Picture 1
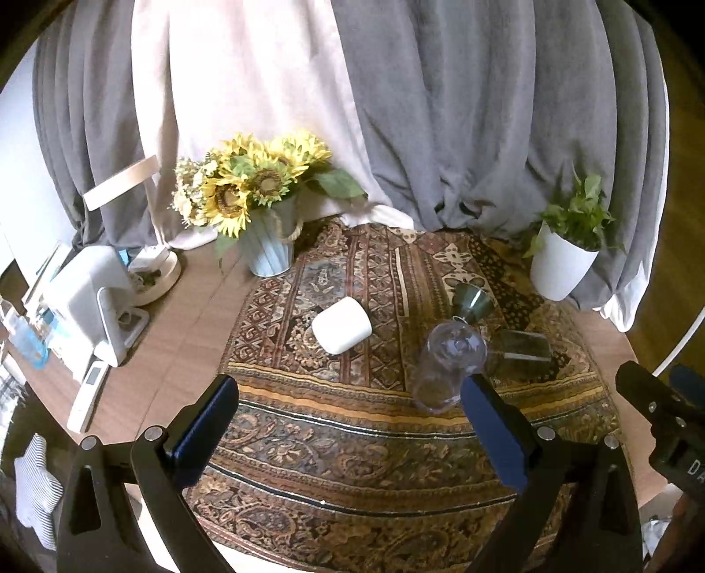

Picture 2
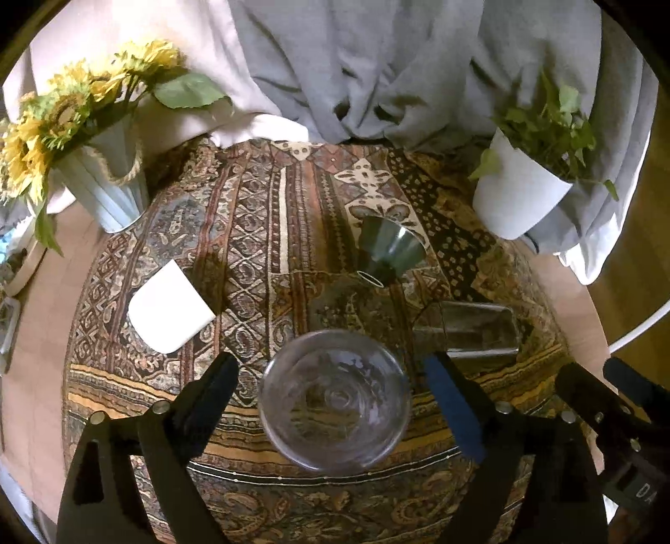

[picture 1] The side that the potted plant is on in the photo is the left.
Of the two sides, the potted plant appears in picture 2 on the right.
